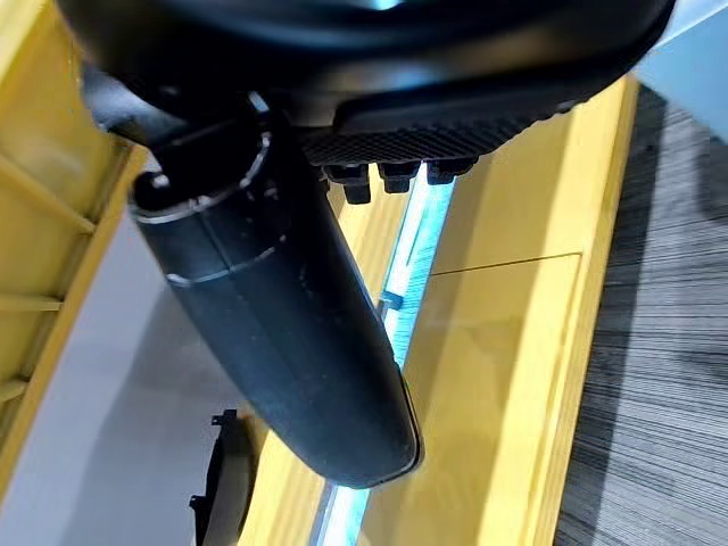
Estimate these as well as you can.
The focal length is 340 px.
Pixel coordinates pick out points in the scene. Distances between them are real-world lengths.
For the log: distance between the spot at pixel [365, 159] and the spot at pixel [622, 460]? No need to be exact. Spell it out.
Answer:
Seventy-four centimetres.
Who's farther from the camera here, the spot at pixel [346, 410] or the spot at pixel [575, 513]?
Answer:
The spot at pixel [575, 513].
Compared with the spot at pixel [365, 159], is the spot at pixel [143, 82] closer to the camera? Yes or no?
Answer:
Yes.
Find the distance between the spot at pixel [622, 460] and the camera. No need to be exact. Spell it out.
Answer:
Fifty-seven centimetres.
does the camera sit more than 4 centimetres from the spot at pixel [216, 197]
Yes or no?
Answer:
Yes.
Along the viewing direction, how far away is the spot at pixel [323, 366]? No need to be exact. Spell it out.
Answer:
Seven centimetres.
